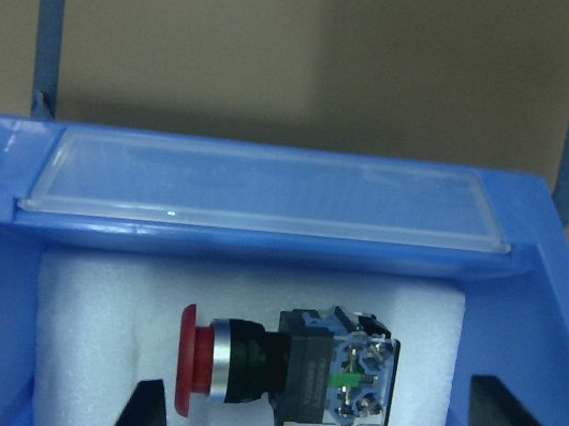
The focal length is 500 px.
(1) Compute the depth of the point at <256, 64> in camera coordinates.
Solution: 213 mm
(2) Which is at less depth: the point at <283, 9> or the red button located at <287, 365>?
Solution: the red button located at <287, 365>
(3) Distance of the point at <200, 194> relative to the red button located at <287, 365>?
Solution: 70 mm
